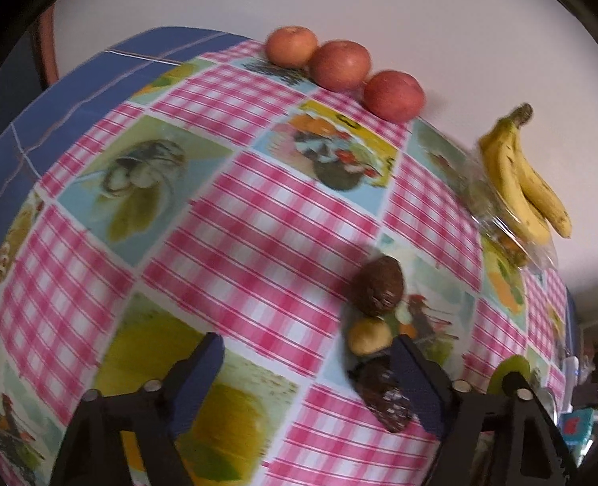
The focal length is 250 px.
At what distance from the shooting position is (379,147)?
23.3cm

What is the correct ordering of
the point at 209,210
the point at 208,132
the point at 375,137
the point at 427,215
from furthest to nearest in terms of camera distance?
the point at 375,137 > the point at 427,215 > the point at 208,132 > the point at 209,210

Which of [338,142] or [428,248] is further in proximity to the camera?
[338,142]

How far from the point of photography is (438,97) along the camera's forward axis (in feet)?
0.916

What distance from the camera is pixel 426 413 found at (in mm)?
62

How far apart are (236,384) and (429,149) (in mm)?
333

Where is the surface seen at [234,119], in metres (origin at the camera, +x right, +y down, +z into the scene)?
(-0.059, -0.113, 0.196)

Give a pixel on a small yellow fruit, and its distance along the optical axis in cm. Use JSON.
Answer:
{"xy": [369, 336], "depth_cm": 13.0}

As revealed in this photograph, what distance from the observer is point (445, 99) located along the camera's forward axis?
0.899 feet

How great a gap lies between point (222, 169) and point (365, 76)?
0.722 ft

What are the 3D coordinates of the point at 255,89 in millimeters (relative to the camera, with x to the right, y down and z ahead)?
(-47, -168, 225)

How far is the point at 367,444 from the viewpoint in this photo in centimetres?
11.5

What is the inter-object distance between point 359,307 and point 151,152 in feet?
0.647

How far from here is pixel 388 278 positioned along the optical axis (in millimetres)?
138

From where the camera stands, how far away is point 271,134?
19.7 cm

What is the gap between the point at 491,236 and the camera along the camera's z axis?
0.234 m

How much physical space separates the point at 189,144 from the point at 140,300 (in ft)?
0.416

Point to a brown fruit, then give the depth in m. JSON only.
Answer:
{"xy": [379, 286], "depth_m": 0.135}

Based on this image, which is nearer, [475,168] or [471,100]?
[475,168]

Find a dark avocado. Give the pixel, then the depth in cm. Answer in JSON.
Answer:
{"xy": [383, 394], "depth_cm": 10.8}
